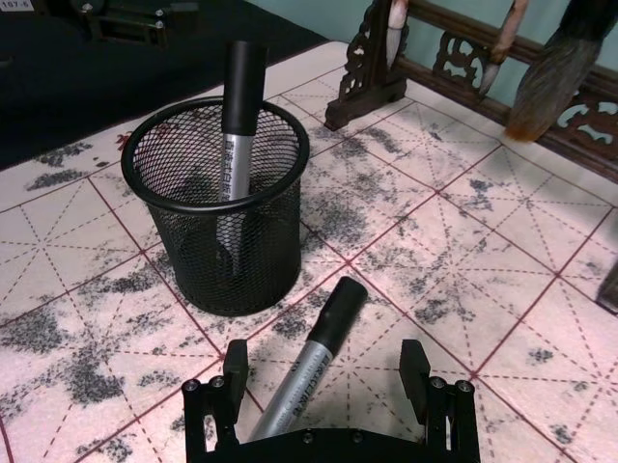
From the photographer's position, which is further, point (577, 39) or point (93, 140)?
point (93, 140)

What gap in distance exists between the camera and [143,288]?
0.780 ft

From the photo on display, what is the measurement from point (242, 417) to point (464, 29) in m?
0.283

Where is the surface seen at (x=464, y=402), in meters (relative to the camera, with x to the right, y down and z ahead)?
(0.054, 0.058, 0.128)

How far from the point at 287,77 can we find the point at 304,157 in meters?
0.269

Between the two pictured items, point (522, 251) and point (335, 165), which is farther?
point (335, 165)

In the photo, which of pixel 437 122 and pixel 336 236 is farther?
pixel 437 122

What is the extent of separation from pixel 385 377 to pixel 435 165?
188 millimetres

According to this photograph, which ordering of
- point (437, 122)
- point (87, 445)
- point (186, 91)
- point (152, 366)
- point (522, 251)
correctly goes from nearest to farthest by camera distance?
point (87, 445)
point (152, 366)
point (522, 251)
point (437, 122)
point (186, 91)

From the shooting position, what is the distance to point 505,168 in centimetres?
31.8

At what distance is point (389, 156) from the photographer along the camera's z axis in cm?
32.6

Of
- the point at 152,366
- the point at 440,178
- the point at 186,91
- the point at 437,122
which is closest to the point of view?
the point at 152,366

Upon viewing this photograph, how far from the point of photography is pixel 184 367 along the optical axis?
8.11 inches

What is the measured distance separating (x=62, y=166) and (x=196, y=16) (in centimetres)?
16.6

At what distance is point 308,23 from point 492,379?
47.1cm

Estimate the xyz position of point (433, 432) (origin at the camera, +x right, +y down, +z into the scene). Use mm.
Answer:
(40, 63, 119)

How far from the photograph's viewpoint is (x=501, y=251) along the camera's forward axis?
0.261 meters

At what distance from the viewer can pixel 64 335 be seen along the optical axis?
21.6 cm

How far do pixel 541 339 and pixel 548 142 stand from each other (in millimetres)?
131

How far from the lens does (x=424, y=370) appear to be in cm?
14.3

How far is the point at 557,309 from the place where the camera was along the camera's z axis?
0.233m

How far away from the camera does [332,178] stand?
12.06 inches

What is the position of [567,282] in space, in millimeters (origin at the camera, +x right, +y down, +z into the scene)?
(170, 33, 246)
